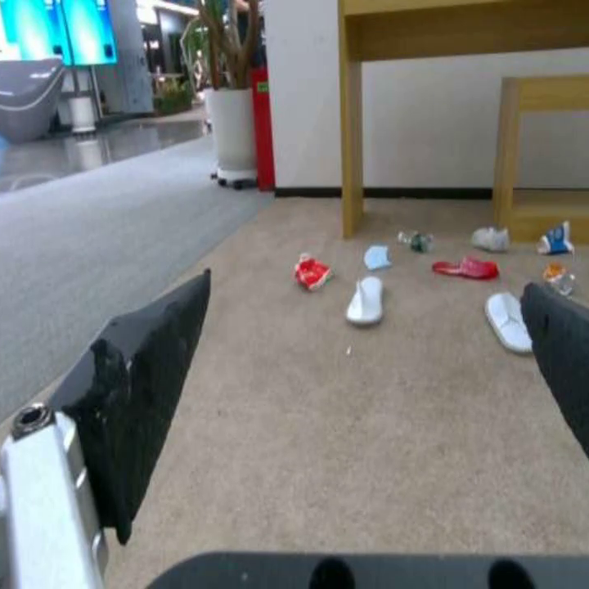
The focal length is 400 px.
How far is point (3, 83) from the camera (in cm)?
464.0
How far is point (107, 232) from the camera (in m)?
2.01
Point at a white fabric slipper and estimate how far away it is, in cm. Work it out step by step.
Position in the image: (365, 312)
Edge pixels: (351, 301), (381, 301)
Size in the image = 381 - 351 = 30 px
Real size ~ 9.0 cm
Distance from the camera = focal length * real size / size in the image = 400 * 9.0 / 30 = 120.0 cm
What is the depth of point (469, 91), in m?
2.02
